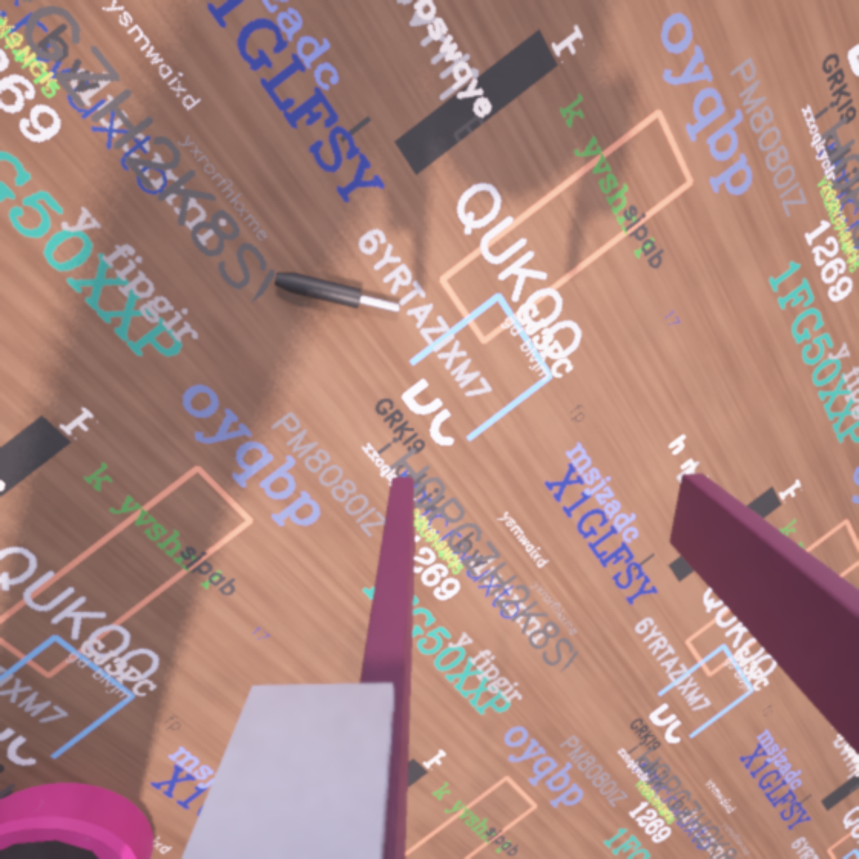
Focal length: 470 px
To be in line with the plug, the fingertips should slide 69 mm left.
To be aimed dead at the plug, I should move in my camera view up.
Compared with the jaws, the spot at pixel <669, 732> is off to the right.
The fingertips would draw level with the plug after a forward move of 109 mm.
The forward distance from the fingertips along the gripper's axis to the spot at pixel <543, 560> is 122 mm.
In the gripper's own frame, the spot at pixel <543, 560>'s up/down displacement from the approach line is 100 mm down.
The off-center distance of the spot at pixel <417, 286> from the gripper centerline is 31 mm left.
